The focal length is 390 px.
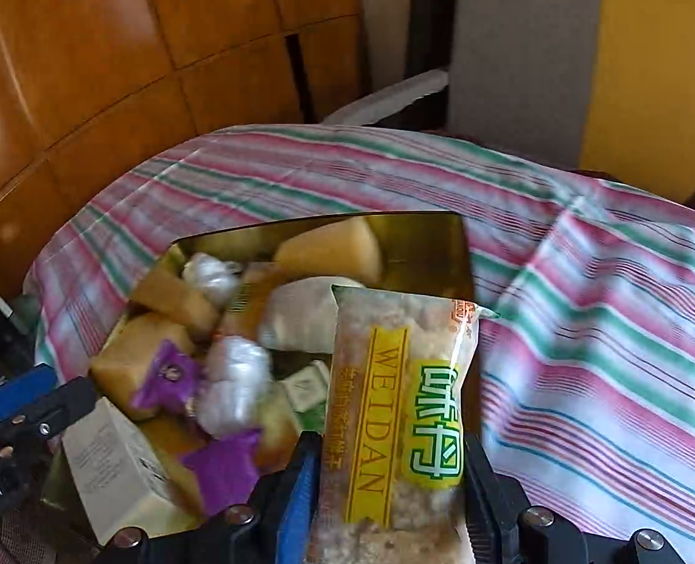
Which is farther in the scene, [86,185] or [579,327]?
[86,185]

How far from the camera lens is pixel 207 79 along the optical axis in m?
0.922

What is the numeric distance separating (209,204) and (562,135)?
2.545ft

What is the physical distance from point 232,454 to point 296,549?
138mm

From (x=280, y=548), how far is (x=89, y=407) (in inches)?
5.73

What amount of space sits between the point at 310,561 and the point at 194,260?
0.300 m

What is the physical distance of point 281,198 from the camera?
18.65 inches

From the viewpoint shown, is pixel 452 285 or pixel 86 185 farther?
pixel 86 185

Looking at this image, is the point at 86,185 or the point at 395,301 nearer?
the point at 395,301

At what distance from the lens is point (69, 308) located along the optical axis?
0.409 metres

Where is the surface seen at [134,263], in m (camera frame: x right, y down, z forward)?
(-0.283, -0.033, 0.455)

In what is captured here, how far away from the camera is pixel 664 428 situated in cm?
17.6

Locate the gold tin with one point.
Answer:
(440,241)

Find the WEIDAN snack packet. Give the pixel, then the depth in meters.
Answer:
(405, 435), 0.096 meters

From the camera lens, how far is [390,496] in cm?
8.9

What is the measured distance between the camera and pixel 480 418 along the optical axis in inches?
6.44

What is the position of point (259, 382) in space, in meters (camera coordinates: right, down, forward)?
(-0.056, 0.061, 0.231)

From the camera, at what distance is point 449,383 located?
0.102m

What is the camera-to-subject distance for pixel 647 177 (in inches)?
25.51
